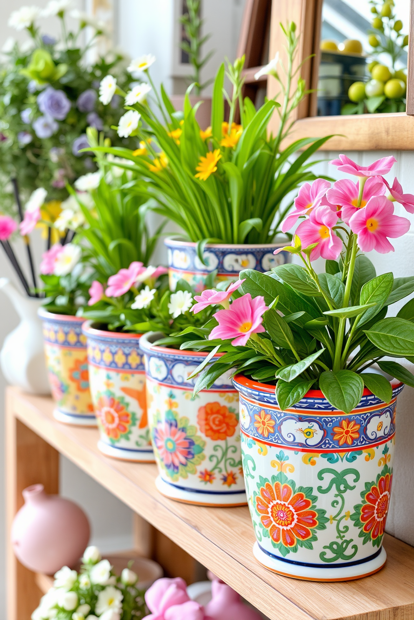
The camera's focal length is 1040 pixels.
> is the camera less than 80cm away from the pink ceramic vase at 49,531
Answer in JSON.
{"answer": false}
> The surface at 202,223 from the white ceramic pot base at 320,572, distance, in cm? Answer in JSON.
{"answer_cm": 40.2}
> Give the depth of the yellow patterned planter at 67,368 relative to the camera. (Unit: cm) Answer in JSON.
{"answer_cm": 137.2}
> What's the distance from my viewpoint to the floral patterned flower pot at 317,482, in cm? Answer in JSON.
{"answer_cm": 91.9}
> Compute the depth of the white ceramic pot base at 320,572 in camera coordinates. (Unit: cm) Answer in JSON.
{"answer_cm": 94.0}
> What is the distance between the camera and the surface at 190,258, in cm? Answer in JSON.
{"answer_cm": 114.1}
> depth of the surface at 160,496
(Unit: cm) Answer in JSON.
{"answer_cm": 113.1}
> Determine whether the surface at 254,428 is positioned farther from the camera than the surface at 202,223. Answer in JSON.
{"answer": false}
